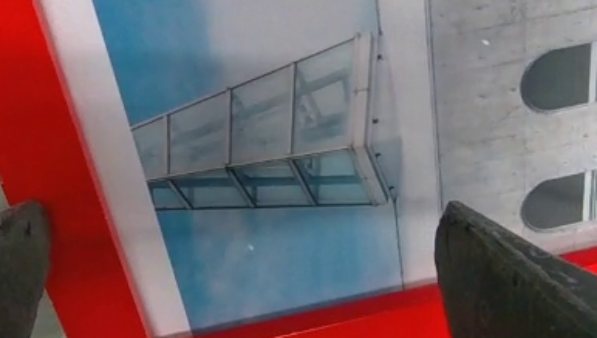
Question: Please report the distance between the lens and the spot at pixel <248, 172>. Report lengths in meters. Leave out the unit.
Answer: 0.162

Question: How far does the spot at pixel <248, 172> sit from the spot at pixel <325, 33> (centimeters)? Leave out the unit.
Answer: 3.8

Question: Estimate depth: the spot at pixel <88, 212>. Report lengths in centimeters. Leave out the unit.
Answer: 15.4

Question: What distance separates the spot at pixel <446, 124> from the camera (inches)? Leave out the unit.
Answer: 6.5

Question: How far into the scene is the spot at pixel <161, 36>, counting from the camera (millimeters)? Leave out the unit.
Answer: 141

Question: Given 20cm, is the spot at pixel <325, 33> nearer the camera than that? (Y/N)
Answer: Y.

